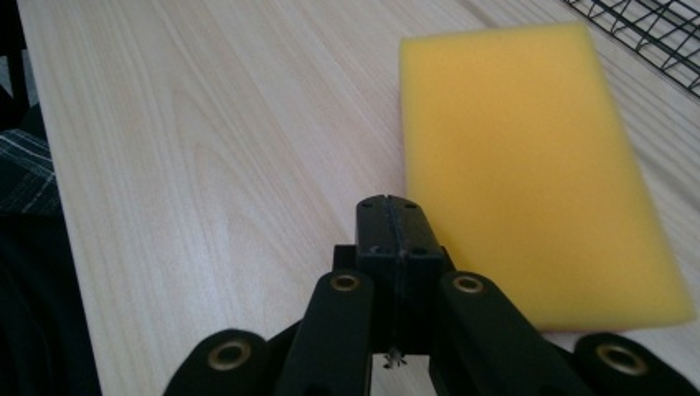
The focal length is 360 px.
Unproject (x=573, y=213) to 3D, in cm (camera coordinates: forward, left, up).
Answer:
(10.6, -6.6, -0.5)

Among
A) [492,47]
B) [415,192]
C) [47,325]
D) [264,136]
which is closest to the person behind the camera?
[415,192]

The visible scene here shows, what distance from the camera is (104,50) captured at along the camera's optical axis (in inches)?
8.36

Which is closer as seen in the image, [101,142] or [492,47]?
[492,47]

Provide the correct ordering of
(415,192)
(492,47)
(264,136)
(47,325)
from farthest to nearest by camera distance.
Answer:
(47,325), (264,136), (492,47), (415,192)

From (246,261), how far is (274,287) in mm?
17

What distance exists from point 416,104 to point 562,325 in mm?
82

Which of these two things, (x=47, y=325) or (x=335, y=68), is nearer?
(x=335, y=68)

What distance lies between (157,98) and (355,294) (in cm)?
17.5

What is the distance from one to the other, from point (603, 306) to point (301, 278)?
0.097m

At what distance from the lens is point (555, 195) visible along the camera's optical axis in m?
0.108

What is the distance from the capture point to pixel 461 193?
0.371 ft

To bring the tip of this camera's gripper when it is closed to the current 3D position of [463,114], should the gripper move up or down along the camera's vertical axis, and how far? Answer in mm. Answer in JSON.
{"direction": "up", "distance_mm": 35}

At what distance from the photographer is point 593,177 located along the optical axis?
0.109 metres

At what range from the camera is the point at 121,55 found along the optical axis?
0.208m

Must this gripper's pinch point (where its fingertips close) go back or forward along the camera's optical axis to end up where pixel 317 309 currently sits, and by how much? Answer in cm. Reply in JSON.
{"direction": "back", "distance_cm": 4.9}

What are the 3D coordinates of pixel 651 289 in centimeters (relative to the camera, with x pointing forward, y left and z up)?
(9.5, -8.1, -2.5)

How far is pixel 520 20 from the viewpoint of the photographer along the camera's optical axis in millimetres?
175

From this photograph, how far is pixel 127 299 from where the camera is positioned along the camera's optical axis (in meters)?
0.146

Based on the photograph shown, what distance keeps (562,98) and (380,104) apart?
2.92 inches

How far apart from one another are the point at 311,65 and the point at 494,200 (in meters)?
0.118

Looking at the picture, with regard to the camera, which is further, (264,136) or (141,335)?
(264,136)

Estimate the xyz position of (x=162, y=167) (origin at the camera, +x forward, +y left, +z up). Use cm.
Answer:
(17.1, 8.9, 1.4)

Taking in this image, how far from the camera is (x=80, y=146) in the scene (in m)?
0.184

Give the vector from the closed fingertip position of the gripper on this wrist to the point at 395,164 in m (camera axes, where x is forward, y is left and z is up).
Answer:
(0.041, -0.011, 0.021)

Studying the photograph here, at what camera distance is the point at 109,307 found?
0.146 m

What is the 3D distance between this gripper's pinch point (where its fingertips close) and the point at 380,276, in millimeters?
38
